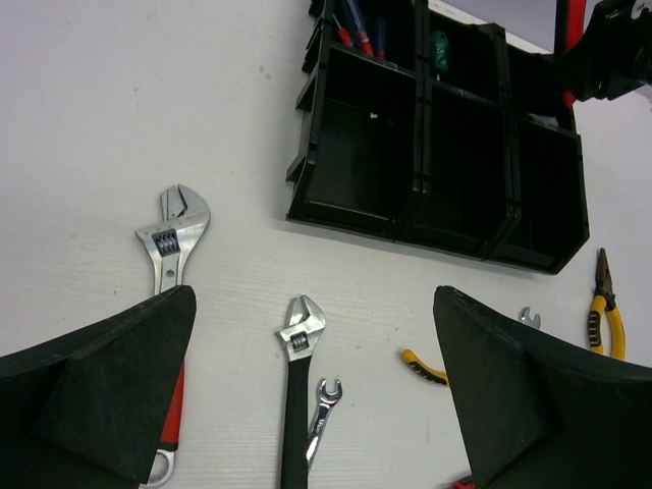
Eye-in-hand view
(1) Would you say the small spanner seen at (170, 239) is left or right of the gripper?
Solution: left
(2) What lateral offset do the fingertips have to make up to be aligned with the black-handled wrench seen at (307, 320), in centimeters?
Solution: 1.5 cm left
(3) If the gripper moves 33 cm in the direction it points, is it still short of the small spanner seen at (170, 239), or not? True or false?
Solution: false
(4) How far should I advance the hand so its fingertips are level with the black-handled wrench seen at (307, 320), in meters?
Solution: 0.111 m
